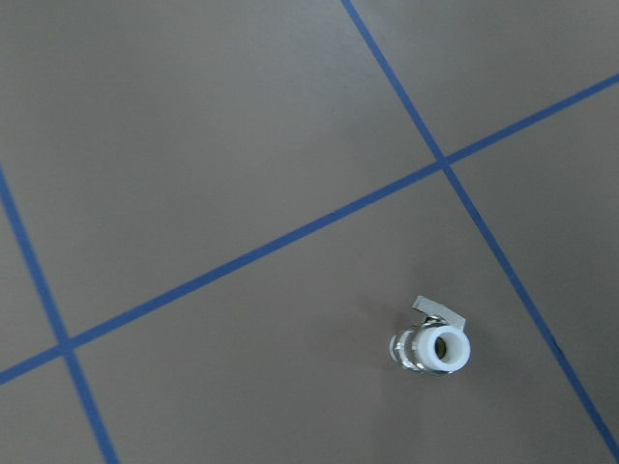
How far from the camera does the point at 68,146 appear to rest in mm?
452

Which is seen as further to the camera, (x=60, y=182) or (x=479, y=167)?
(x=479, y=167)

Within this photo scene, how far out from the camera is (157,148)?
462 millimetres

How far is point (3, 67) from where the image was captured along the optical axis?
18.28 inches

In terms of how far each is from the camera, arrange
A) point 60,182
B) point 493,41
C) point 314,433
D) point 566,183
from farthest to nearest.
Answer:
point 493,41 > point 566,183 > point 60,182 > point 314,433

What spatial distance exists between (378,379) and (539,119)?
34.9cm

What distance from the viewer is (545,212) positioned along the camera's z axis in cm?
49.4

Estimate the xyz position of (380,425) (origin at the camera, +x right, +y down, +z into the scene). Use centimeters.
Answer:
(6.6, 17.9, 41.9)

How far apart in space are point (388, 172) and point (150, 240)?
25.4cm

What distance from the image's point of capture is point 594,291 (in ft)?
1.547

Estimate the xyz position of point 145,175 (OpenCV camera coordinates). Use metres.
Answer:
(-0.166, -0.059, 0.454)

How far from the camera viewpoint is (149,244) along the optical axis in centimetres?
43.7

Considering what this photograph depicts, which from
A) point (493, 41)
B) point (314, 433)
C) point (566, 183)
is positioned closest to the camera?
point (314, 433)

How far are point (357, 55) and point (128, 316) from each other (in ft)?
1.221

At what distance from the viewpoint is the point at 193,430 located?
15.77 inches

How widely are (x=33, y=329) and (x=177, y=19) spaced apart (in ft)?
1.164

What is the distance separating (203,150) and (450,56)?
0.307 meters

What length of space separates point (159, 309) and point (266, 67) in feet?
0.930

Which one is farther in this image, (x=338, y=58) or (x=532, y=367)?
(x=338, y=58)

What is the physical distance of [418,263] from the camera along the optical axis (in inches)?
18.15

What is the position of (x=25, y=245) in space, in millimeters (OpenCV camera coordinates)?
(-268, 11, 423)

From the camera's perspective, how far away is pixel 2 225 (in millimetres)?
425

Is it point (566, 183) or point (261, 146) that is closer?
point (261, 146)
